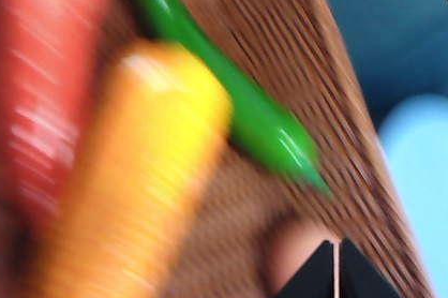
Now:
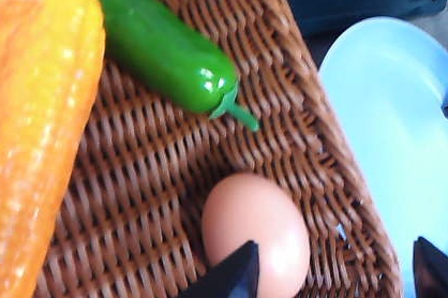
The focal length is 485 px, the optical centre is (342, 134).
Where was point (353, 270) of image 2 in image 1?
out of view
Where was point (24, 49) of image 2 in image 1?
[170, 112]
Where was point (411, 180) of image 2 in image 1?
out of view
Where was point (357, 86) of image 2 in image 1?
[412, 166]
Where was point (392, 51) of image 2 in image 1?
[445, 138]
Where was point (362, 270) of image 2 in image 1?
out of view
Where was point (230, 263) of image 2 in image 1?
on the gripper
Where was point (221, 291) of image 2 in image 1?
on the gripper
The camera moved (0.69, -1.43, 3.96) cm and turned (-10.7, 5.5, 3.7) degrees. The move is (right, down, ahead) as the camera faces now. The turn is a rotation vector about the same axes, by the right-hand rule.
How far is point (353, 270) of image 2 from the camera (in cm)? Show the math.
In image 1: out of view, so can't triangulate
Depth by eye ≈ 23.8 cm
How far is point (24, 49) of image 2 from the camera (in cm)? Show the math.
In image 1: (170, 112)
Lens distortion: small
Corrected for the turn = (170, 112) rotated by (10.7, -5.5, -3.7) degrees = (106, 30)
Parallax in x = 106 - 24 = 82 px
Pixels from centre = 106 - 342 = -236 px
Depth = (focal length · move right - pixels from centre · move ahead) / parallax = (485 · 0.69 - (-236) · 3.96) / 82 = (334.65 - (-934.56)) / 82 = 1269.21 / 82 = 15.5 cm
